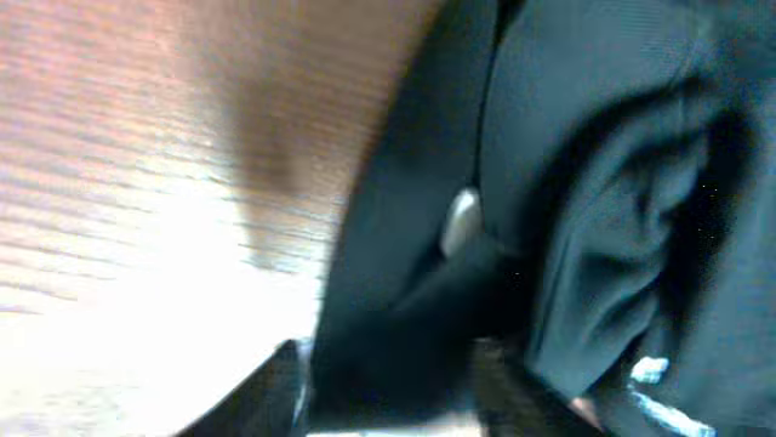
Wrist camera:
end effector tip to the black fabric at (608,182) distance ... 11.6cm.
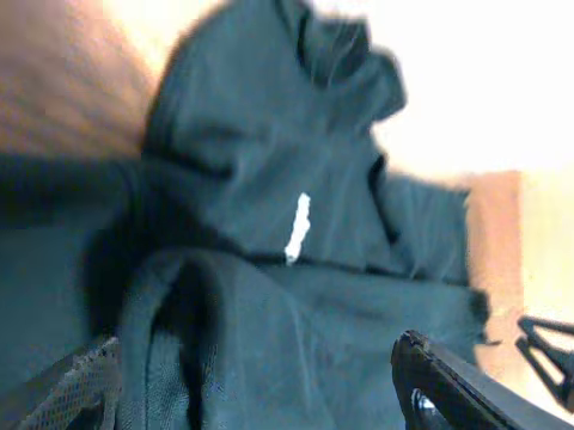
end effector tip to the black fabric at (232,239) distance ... 13.0cm.
